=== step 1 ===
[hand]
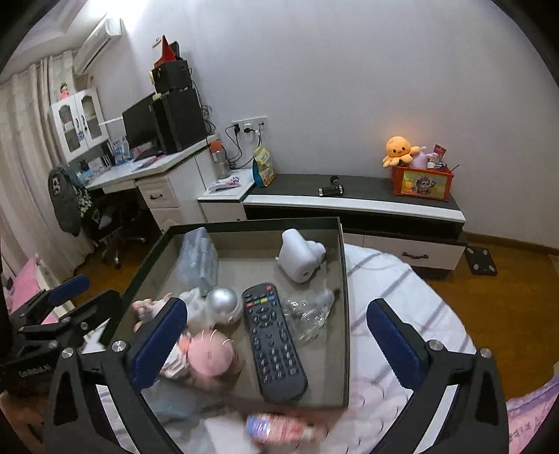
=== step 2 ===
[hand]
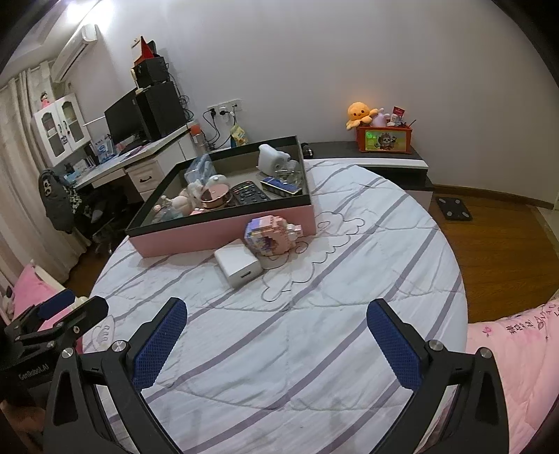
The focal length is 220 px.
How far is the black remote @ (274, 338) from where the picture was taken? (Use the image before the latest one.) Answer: About 8.0 inches
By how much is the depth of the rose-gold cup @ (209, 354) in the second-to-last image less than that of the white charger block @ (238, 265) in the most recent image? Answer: 2.6 inches
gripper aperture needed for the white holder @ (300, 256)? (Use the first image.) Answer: About 2.0 inches
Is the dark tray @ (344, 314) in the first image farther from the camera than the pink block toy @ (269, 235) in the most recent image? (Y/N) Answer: N
